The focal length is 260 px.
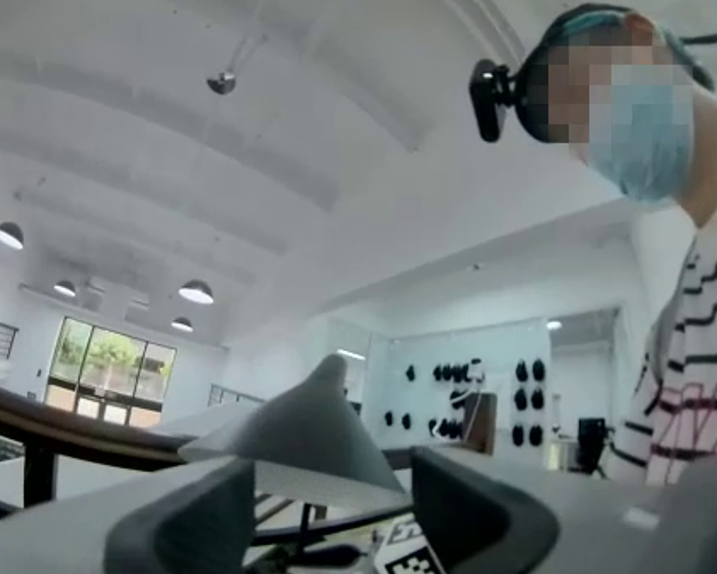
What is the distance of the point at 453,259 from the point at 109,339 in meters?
7.285

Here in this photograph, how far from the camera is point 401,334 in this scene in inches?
176.25

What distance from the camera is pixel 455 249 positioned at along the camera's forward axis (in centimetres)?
181.1

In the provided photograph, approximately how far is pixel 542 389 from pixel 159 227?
6.225 m

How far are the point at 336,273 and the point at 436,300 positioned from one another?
6.542ft

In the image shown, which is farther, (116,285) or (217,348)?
(217,348)

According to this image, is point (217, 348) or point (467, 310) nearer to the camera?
point (467, 310)

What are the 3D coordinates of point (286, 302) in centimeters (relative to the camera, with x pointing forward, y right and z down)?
(375.0, -106.7, 21.7)

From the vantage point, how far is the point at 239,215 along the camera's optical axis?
3732 mm

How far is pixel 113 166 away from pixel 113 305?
3346mm

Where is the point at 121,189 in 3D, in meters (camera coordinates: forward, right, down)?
(2.950, -3.533, -1.662)

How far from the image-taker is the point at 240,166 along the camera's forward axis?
3.056 m

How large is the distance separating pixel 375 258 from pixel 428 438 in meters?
2.835

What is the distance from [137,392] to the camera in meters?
4.526

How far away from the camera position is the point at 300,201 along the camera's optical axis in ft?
11.818

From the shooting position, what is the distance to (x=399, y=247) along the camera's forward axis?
2301 mm

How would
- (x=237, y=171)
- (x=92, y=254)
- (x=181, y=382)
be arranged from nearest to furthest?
(x=237, y=171) < (x=92, y=254) < (x=181, y=382)

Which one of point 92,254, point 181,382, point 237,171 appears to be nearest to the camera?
point 237,171

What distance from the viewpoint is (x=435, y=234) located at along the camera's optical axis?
2026mm

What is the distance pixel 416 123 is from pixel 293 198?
6.174 ft

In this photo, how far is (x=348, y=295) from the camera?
274.0cm

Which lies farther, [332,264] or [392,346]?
[392,346]

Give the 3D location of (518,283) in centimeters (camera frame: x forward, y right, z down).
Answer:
(334.7, 219.7, -9.6)
